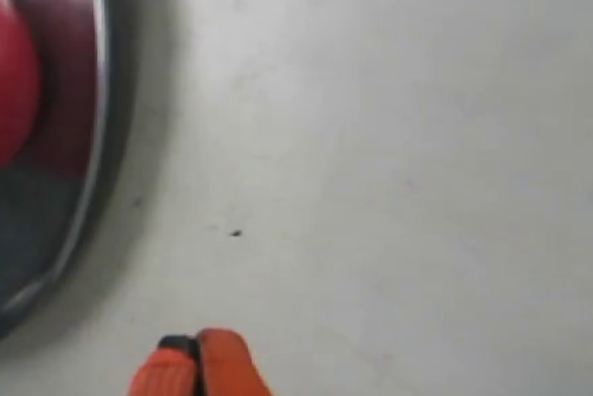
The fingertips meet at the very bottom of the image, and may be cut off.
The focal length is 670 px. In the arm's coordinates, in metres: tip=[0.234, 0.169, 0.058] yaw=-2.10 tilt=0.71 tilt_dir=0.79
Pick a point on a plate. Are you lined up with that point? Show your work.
Plate: pixel (16, 262)
Going straight down, the gripper lands at: (363, 297)
Gap right in the image: about -0.138 m
Gap up in the image: about -0.016 m, after correcting for the viewing angle (in raw pixels, the point is above the landing spot)
Image right, in the arm's axes = (cos(yaw), sin(yaw)) = (cos(-2.10), sin(-2.10)) = (-0.505, -0.863)
Image up, in the arm's axes = (-sin(yaw), cos(yaw)) = (0.863, -0.505)
Move = gap right * image right + gap up * image up = -0.138 * (-0.505, -0.863) + (-0.016) * (0.863, -0.505) = (0.056, 0.127) m
New position = tip + move = (0.234, 0.169) + (0.056, 0.127) = (0.290, 0.296) m
Length of the move = sqrt(0.056^2 + 0.127^2) = 0.139 m
Lined up (within 0.02 m)? 0.139 >= 0.02, so no
